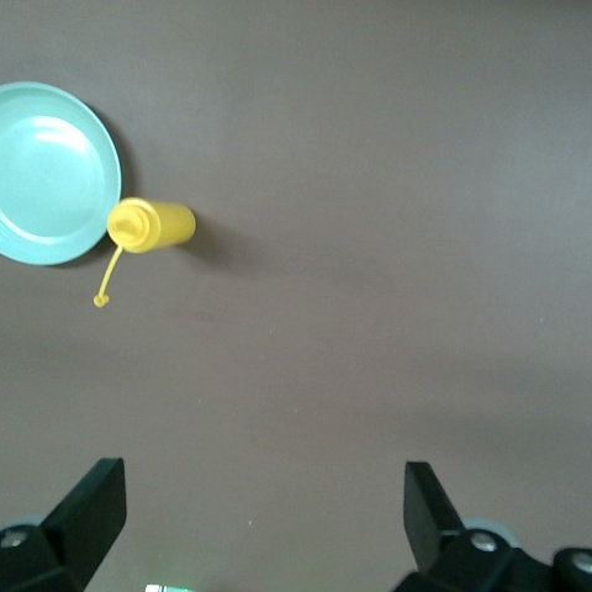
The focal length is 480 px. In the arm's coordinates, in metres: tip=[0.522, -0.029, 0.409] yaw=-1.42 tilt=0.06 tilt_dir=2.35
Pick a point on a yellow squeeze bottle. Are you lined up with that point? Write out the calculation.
Yellow squeeze bottle: at (142, 225)
Where the gripper would land: (304, 296)
Offset right in the image ≈ -0.136 m
Offset up in the image ≈ 0.086 m
Image right, in the arm's axes = (cos(yaw), sin(yaw)) = (cos(-1.42), sin(-1.42)) = (0.150, -0.989)
Image up, in the arm's axes = (-sin(yaw), cos(yaw)) = (0.989, 0.150)
Move = offset right × image right + offset up × image up = -0.136 × (0.150, -0.989) + 0.086 × (0.989, 0.150) = (0.065, 0.147) m
New position = tip + move = (0.522, -0.029) + (0.065, 0.147) = (0.587, 0.118) m
Distance to move = √(0.065² + 0.147²) = 0.161 m
Lined up (within 0.02 m)? 0.161 ≥ 0.02, so no
